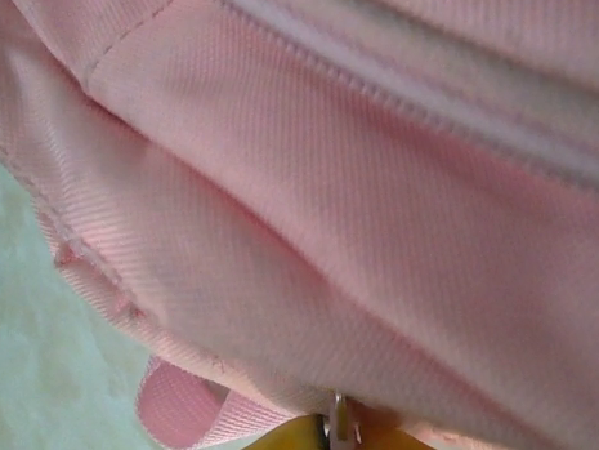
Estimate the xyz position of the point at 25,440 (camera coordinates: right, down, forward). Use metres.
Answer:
(-0.102, 0.081, 0.191)

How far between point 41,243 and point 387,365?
0.522 ft

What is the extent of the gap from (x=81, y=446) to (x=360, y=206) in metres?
0.148

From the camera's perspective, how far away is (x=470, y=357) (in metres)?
0.081

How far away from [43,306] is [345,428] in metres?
0.152

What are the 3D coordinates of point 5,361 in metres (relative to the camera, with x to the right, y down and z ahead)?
(-0.113, 0.053, 0.200)

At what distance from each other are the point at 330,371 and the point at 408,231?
1.09 inches

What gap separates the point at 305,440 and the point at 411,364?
0.022 meters

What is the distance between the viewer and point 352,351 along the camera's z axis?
85 millimetres

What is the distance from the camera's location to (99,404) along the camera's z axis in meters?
0.176

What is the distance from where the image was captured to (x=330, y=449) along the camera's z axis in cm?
7.7

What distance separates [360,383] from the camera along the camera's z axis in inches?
3.31

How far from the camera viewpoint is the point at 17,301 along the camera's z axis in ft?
0.657

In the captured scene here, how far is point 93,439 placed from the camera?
0.176 metres

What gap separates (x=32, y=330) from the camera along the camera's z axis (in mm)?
195

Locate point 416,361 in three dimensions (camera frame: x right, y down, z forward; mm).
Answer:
(20, 23, 84)

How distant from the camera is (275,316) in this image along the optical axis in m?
0.089
